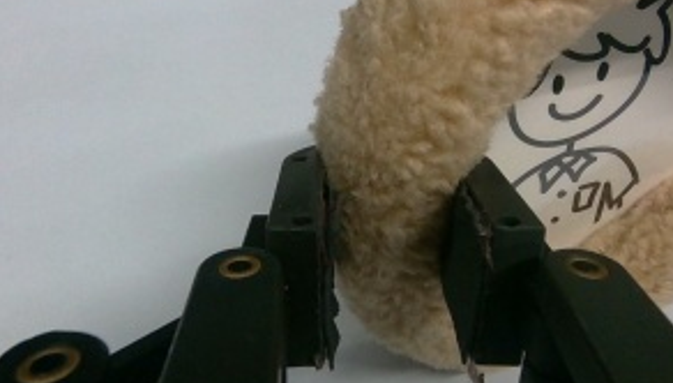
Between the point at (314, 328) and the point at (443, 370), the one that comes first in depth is the point at (314, 328).
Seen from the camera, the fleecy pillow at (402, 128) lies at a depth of 3.4 in.
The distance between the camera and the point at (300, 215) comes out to 3.2 in.
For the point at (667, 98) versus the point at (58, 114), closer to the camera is the point at (667, 98).
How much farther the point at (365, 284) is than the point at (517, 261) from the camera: 1.0 in.
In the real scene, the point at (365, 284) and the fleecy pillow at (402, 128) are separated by 1.3 in, point to point.
